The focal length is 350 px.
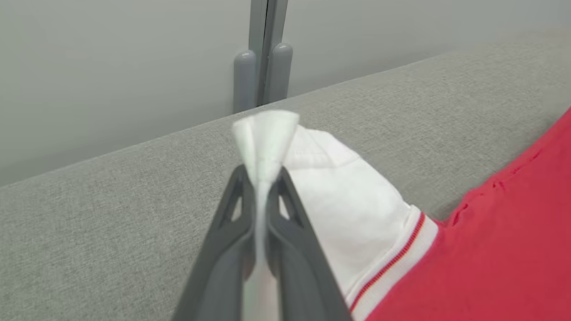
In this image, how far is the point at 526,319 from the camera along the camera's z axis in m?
0.199

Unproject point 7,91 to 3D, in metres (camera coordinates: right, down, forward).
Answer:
(-0.363, -0.090, 0.431)

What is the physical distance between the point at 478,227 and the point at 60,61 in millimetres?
499

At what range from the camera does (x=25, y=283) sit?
0.643 ft

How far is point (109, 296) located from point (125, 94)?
0.401 meters

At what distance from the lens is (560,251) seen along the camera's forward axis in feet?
0.747

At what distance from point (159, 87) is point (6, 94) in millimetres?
202

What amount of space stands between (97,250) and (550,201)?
1.012ft

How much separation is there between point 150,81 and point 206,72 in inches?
3.62

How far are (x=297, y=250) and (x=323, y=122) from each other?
23.8 centimetres

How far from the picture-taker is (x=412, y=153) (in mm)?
282

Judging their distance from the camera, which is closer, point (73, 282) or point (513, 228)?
point (73, 282)

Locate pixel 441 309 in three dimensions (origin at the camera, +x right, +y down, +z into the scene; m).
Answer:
(0.087, 0.083, 0.199)

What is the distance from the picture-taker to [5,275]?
0.198m

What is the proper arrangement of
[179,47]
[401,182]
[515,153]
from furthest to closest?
1. [179,47]
2. [515,153]
3. [401,182]

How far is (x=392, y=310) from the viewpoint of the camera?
0.196 m

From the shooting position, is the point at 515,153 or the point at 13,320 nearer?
the point at 13,320

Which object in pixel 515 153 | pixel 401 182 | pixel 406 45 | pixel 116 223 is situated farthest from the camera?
pixel 406 45

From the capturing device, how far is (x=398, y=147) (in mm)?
287

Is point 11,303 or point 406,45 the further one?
point 406,45

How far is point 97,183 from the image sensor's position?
250mm

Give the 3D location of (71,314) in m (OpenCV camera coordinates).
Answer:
(-0.117, 0.085, 0.185)

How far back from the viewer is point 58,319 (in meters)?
0.184
